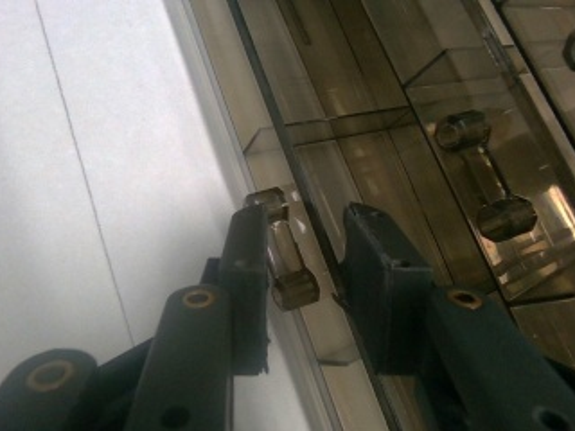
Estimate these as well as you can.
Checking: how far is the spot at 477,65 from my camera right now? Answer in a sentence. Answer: From the look of it, the spot at 477,65 is 0.101 m from the camera.
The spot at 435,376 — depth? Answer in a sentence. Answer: The estimated depth of the spot at 435,376 from the camera is 0.070 m.
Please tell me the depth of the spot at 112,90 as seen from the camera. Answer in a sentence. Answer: The camera is separated from the spot at 112,90 by 0.122 m.
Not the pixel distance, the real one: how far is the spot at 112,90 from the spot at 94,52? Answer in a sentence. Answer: In the real scene, the spot at 112,90 and the spot at 94,52 are separated by 0.014 m, point to point.
